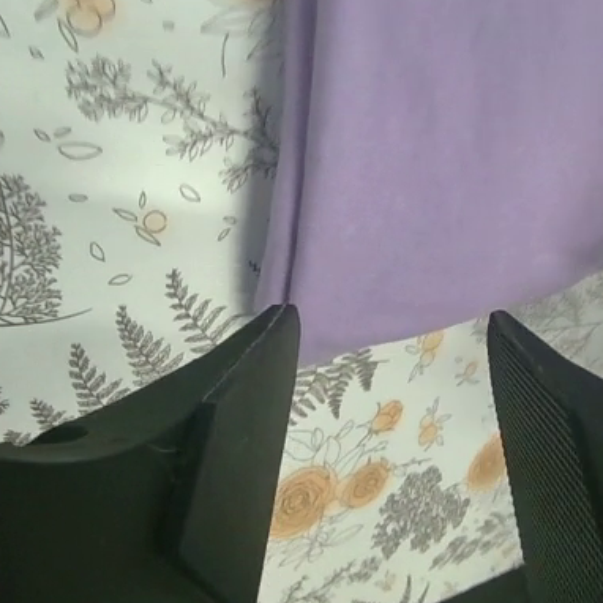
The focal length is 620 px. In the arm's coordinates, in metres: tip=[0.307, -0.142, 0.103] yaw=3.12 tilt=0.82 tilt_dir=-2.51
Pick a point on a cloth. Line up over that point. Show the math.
Cloth: pixel (494, 21)
Going straight down, the gripper lands at: (221, 218)
Gap right in the picture ≈ 0.104 m
Gap up in the picture ≈ 0.060 m
Picture right, in the arm's axes = (cos(yaw), sin(yaw)) = (cos(3.12), sin(3.12)) = (-1.000, 0.022)
Picture up, in the arm's axes = (-sin(yaw), cos(yaw)) = (-0.022, -1.000)
Move = gap right × picture right + gap up × picture up = 0.104 × (-1.000, 0.022) + 0.060 × (-0.022, -1.000) = (-0.105, -0.058) m
Target = tip + move = (0.307, -0.142) + (-0.105, -0.058) = (0.202, -0.200) m
Length of the move = √((-0.105)² + (-0.058)²) = 0.120 m
Lined up already (within 0.02 m)? 0.120 ≥ 0.02, so no
